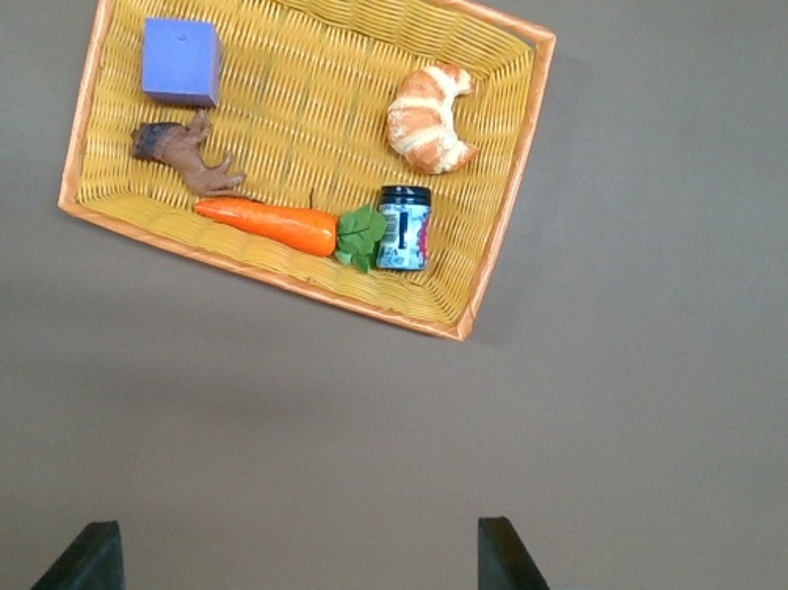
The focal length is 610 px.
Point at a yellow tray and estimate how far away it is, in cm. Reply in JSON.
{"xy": [494, 227], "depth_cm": 55.6}
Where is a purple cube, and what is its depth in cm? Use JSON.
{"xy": [182, 61], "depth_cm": 52.5}
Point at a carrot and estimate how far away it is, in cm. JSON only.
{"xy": [268, 224], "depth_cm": 58.1}
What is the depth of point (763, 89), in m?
0.593
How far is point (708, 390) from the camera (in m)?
0.627
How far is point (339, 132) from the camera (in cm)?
59.7
